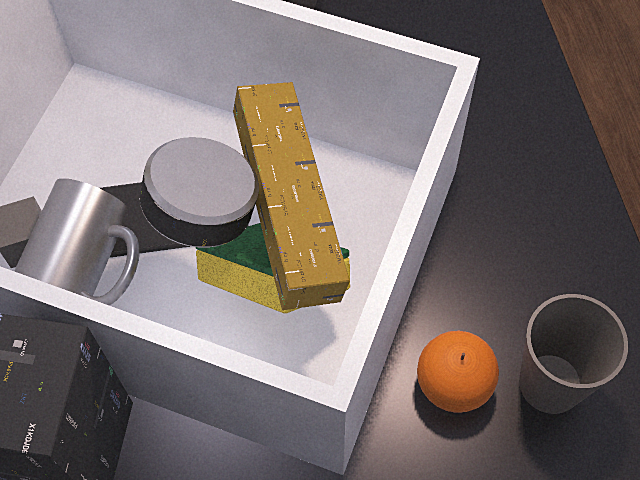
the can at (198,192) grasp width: 8.3 cm
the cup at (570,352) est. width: 7.3 cm
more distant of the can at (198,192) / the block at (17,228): the block
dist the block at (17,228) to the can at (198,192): 21.7 cm
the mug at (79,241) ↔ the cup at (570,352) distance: 41.0 cm
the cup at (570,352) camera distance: 81.2 cm
